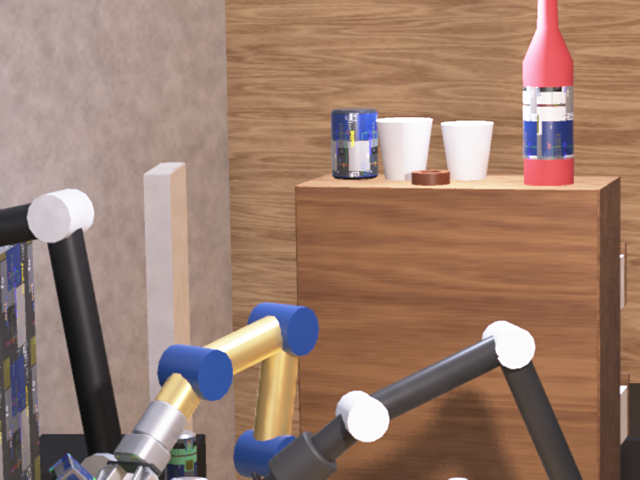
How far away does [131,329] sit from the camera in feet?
21.297

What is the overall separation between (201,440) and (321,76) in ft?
4.386

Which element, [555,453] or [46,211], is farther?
[46,211]

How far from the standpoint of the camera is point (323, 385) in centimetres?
345.1

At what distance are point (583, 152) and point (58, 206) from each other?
3093 mm

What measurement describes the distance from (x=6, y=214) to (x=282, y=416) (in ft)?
1.685

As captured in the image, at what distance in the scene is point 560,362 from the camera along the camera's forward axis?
333.9 cm

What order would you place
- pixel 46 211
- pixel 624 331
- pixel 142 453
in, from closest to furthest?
pixel 142 453 → pixel 46 211 → pixel 624 331

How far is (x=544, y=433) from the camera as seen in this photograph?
3013 mm

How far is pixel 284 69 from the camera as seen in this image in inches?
263.34

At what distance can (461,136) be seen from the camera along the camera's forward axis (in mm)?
3454

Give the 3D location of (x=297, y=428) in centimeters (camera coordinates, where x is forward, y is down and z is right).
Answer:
(681.6, 57.8, -6.9)

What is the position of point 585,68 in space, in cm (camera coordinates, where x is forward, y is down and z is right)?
(612.6, -47.3, 73.2)

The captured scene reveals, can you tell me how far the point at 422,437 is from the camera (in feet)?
11.208

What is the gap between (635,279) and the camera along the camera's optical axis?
611.5 centimetres

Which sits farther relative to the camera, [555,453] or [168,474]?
[168,474]

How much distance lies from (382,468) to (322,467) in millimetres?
581
